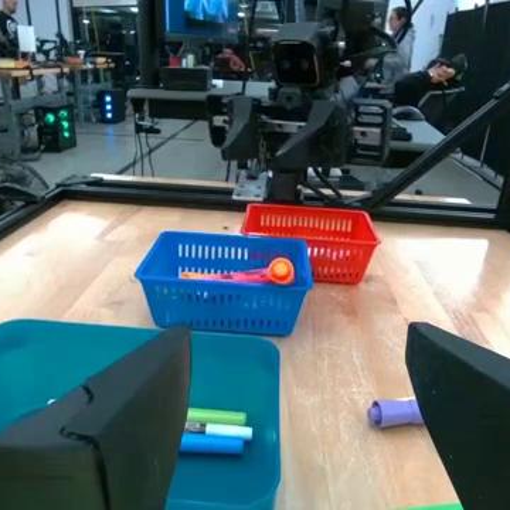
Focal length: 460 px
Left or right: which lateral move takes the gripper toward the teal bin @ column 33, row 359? Left
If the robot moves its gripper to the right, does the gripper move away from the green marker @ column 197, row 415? Yes
